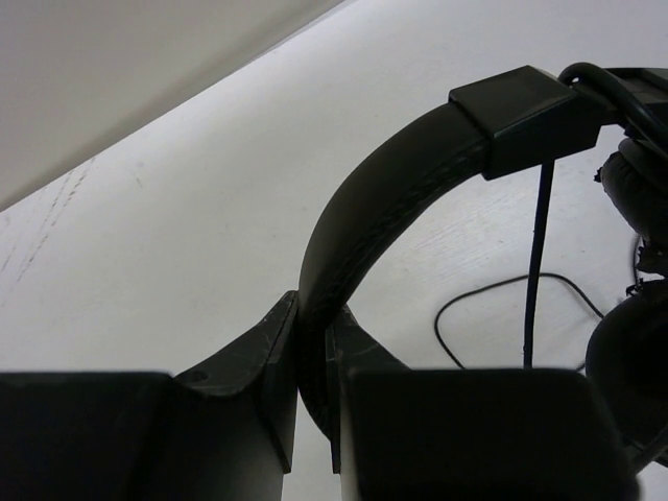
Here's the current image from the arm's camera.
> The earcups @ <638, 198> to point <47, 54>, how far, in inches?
19 in
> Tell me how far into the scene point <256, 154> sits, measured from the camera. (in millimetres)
473 mm
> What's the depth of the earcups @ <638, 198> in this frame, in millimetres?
108 mm
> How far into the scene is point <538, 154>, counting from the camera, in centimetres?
9 cm
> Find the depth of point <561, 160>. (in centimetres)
41 cm
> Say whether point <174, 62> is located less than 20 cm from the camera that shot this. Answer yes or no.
No
